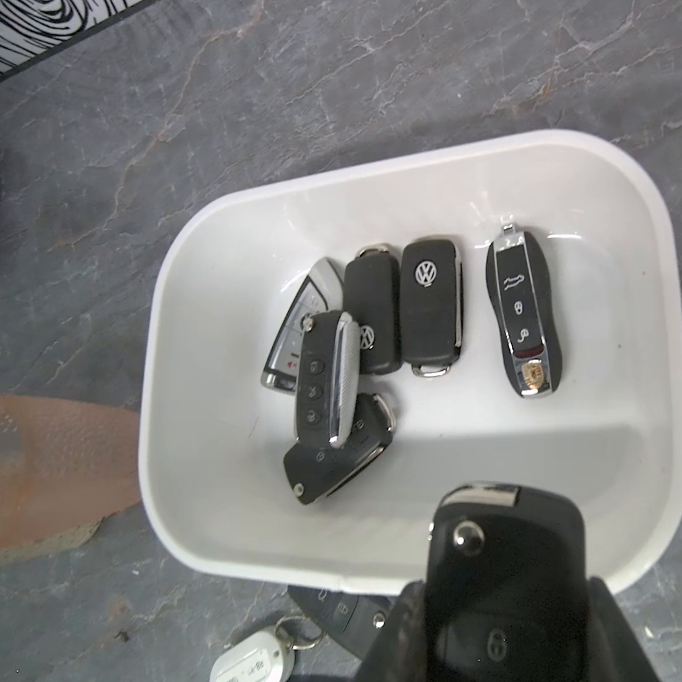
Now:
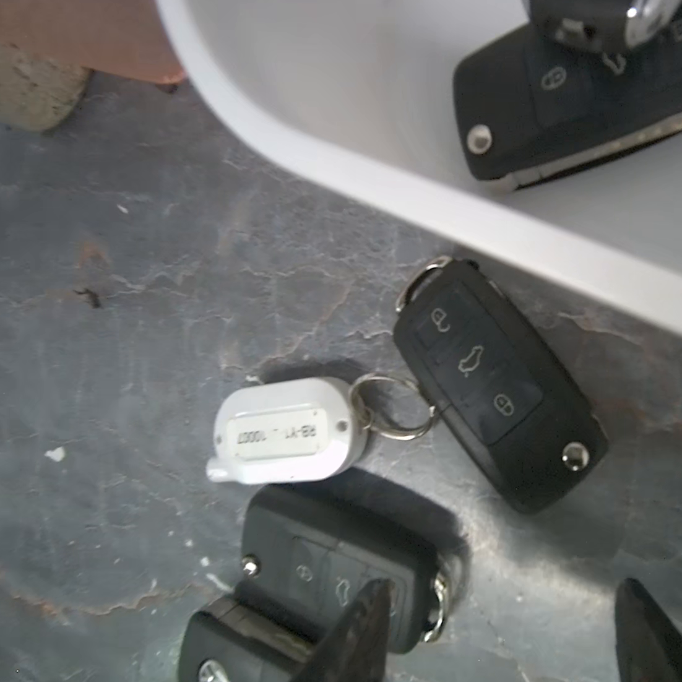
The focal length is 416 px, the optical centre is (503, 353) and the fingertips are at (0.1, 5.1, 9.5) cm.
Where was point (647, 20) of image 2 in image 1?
[340, 438]
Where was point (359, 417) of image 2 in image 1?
[285, 644]
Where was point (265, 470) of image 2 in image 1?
out of view
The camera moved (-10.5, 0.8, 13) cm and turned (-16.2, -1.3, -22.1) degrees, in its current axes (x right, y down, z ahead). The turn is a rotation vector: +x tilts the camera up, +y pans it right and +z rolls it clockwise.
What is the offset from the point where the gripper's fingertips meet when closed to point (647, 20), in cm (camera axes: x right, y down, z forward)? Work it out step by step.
In image 1: (340, 438)
Lens distortion: small
Without the rotation = (340, 438) rotated by (16.2, 1.3, 22.1) degrees = (353, 257)
Parallax in x = 353 - 647 = -294 px
Pixels from centre = 353 - 503 = -150 px
Depth = (focal length × move right - pixels from centre × move ahead) / parallax = (416 × (-10.5) - (-150) × 13) / (-294) = (-4368 - (-1950)) / (-294) = -2418 / (-294) = 8.2 cm
Right of the camera ≈ 2.9 cm
Down from the camera ≈ -6.1 cm
From the fingertips = (right, down, depth) - fingertips = (2.9, -6.1, 8.2) - (0.1, 5.1, 9.5) = (2.8, -11.2, -1.3) cm
Is that point where the fingertips would close? no
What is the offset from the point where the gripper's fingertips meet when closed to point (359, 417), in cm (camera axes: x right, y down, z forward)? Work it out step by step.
In image 1: (285, 644)
Lens distortion: small
Without the rotation = (285, 644) rotated by (16.2, 1.3, 22.1) degrees = (259, 410)
Parallax in x = 259 - 359 = -100 px
Pixels from centre = 259 - 503 = -244 px
Depth = (focal length × move right - pixels from centre × move ahead) / parallax = (416 × (-10.5) - (-244) × 13) / (-100) = (-4368 - (-3172)) / (-100) = -1196 / (-100) = 12.0 cm
Right of the camera ≈ -4.1 cm
Down from the camera ≈ 1.7 cm
From the fingertips = (right, down, depth) - fingertips = (-4.1, 1.7, 12.0) - (0.1, 5.1, 9.5) = (-4.2, -3.4, 2.5) cm
Is that point where the fingertips would close? no
